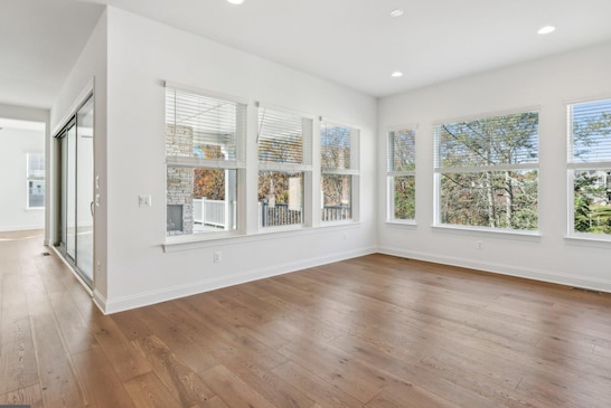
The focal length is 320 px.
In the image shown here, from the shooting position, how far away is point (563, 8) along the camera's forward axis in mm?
3062

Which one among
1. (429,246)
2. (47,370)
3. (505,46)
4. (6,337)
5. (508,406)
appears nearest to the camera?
(508,406)

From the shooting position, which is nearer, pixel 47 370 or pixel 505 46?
pixel 47 370

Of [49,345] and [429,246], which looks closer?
[49,345]

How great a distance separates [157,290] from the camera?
11.6 feet

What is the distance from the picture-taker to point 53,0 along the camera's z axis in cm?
303

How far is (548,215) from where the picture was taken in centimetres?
430

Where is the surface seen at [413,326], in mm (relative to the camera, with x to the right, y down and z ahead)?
(968, 1097, 2931)

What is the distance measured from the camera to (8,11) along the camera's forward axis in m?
3.24

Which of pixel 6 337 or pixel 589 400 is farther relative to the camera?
pixel 6 337

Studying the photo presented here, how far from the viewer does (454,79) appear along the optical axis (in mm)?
5133

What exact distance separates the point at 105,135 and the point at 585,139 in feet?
18.4

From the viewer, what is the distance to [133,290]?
338cm

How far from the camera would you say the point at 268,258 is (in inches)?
179

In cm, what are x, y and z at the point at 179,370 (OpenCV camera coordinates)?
(-84, 111, 223)

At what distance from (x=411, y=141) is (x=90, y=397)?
17.9ft

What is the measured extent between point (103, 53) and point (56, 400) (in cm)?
302

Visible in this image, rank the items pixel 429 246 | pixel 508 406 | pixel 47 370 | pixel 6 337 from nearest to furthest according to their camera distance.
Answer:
pixel 508 406
pixel 47 370
pixel 6 337
pixel 429 246

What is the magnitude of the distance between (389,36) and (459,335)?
3.23 metres

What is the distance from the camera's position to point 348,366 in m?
2.28

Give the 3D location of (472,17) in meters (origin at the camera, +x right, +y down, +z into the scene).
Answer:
(1.73, -1.93, 3.24)

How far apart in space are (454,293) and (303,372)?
2.44m

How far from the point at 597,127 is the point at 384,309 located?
353 cm
